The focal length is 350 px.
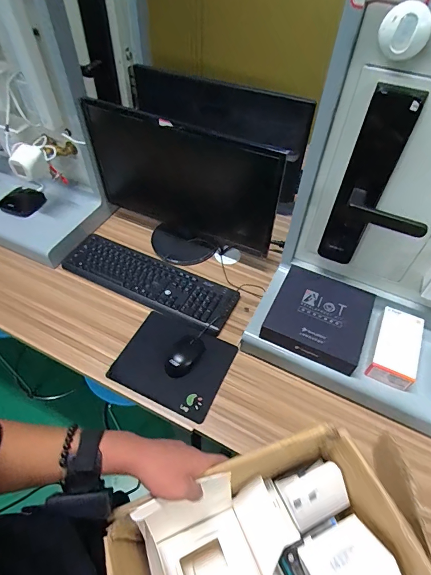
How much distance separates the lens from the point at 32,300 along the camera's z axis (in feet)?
2.969

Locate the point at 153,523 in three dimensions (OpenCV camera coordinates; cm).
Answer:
(-9.0, 34.0, 50.5)

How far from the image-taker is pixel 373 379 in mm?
720

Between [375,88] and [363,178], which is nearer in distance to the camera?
[375,88]

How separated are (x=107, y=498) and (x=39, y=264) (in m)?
0.748

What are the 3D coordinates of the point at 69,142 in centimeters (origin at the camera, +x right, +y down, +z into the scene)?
(-38.4, -38.0, 92.2)

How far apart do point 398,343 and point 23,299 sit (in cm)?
89.7

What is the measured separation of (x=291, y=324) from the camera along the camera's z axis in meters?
0.746

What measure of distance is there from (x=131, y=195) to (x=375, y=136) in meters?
0.709

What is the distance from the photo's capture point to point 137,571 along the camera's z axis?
468 mm

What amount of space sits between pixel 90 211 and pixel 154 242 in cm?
20.4

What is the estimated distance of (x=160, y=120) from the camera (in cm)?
76.6

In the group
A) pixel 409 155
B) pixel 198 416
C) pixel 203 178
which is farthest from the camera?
pixel 203 178

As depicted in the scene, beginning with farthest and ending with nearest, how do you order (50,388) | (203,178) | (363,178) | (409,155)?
(50,388) > (203,178) > (363,178) > (409,155)

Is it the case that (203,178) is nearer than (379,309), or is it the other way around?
(379,309)

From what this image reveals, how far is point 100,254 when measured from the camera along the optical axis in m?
0.972

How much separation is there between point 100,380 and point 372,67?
773 millimetres

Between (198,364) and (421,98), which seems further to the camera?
(198,364)

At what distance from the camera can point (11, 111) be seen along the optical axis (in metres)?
0.931

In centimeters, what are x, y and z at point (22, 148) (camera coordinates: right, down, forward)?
(-50.0, -36.0, 90.9)

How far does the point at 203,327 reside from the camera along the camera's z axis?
84.4 centimetres

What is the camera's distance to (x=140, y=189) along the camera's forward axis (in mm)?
1039

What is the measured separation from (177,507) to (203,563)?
0.386 feet
